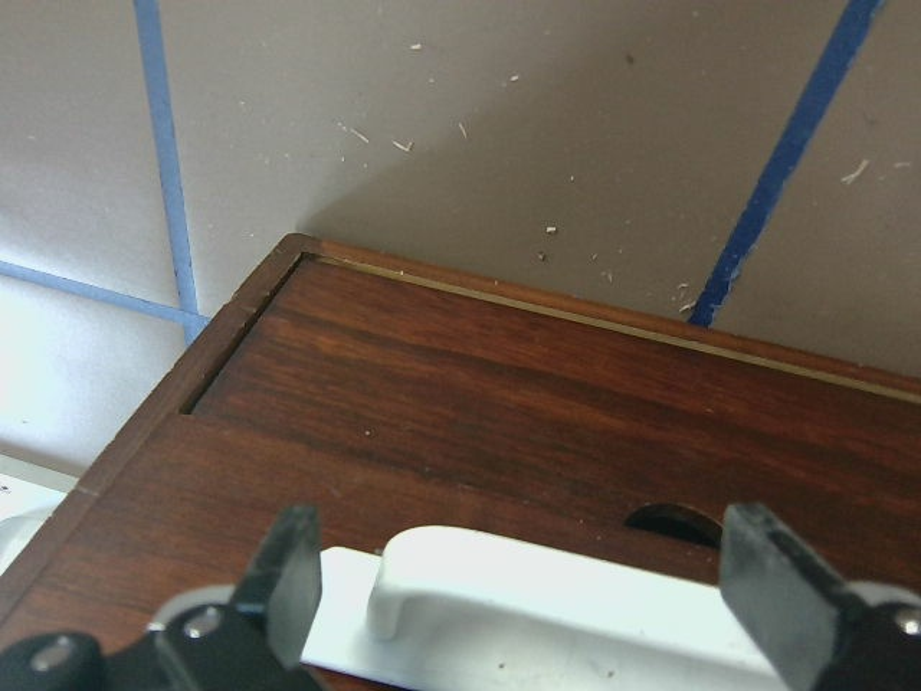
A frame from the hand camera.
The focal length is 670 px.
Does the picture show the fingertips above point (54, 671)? Yes.
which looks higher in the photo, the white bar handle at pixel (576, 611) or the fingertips The fingertips are higher in the photo.
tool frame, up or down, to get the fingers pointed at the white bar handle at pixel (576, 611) It's down in the gripper's frame.
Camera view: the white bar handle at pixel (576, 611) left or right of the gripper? Right, I think.
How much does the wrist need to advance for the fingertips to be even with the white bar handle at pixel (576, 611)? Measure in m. About 0.021m.
